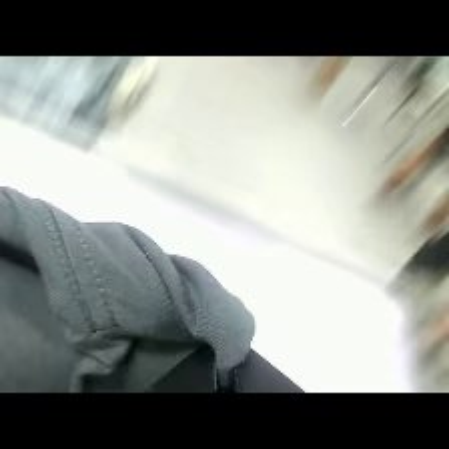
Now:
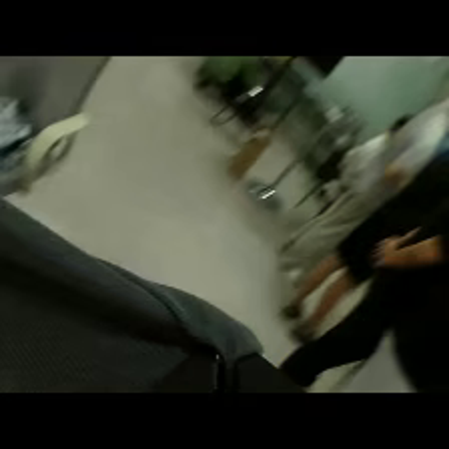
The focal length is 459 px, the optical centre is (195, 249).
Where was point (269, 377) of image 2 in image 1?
on the gripper
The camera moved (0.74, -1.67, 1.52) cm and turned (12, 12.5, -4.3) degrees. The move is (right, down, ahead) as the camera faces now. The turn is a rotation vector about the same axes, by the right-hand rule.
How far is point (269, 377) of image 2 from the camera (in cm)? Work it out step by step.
In image 1: it moves with the camera, so can't triangulate
Depth ≈ 14.6 cm
